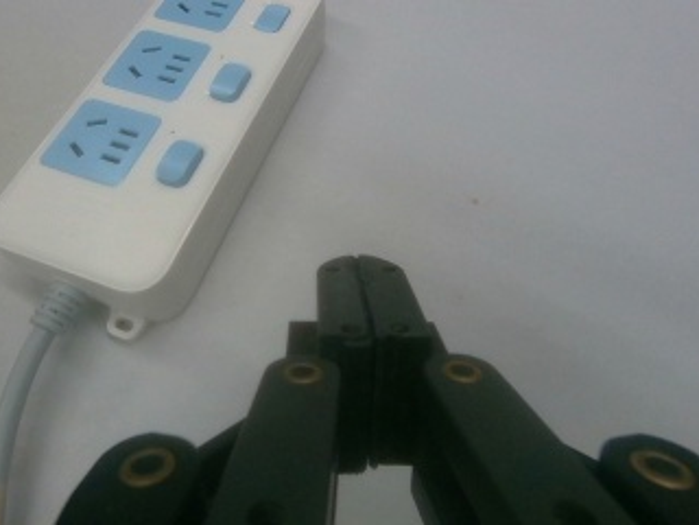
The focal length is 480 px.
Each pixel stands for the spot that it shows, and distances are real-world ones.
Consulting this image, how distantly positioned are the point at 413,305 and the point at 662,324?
0.134 m

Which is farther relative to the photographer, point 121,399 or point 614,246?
point 614,246

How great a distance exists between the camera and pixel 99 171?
161 millimetres

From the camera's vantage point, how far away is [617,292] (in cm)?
18.4

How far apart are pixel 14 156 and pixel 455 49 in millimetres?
213

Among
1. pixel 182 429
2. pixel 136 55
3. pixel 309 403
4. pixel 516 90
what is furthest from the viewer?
pixel 516 90

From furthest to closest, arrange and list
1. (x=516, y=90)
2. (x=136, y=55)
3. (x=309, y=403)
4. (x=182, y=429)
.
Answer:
(x=516, y=90)
(x=136, y=55)
(x=182, y=429)
(x=309, y=403)

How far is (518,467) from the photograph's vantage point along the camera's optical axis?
5.5 centimetres

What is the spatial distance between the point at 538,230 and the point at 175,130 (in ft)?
0.478

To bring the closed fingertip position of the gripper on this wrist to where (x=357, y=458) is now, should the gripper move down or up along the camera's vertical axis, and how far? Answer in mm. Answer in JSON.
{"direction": "down", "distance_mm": 27}

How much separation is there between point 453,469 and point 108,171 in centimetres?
15.2

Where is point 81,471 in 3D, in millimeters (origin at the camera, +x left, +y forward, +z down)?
(86, 146, 67)

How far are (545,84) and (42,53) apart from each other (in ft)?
0.813

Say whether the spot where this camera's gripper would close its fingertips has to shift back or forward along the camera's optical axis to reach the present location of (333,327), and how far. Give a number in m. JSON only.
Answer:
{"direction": "back", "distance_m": 0.029}

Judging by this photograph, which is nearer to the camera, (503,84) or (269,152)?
(269,152)

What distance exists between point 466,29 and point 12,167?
0.226 meters

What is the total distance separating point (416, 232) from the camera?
19.1cm

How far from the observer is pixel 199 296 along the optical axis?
17.4 cm

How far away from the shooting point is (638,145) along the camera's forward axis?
217 millimetres

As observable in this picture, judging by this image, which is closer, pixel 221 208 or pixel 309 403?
pixel 309 403

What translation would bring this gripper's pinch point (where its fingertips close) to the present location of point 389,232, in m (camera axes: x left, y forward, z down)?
(-0.015, 0.078, -0.018)

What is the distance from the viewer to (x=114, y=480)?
0.053 m

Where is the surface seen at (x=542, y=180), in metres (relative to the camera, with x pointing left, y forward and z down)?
(-0.081, 0.206, -0.034)

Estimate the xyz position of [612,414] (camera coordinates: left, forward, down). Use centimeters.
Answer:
(-8.7, 16.4, 5.1)

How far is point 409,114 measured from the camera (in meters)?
0.219

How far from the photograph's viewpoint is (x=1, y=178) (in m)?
0.193

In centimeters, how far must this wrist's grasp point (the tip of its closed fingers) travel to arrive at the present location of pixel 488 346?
8.0
